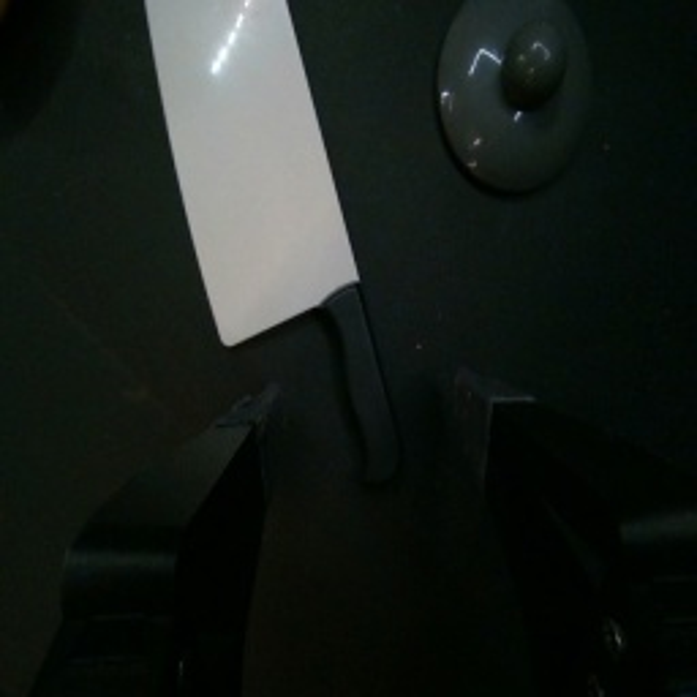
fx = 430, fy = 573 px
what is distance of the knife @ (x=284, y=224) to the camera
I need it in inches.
Depth: 6.1 inches.
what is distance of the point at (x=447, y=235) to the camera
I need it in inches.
Depth: 6.1 inches.
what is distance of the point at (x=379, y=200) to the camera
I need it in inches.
Depth: 6.1 inches.
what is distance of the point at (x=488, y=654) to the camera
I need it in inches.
Depth: 6.4 inches.
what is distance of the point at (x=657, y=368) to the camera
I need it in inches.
Depth: 6.2 inches.
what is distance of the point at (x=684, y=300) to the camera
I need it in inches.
Depth: 6.2 inches.
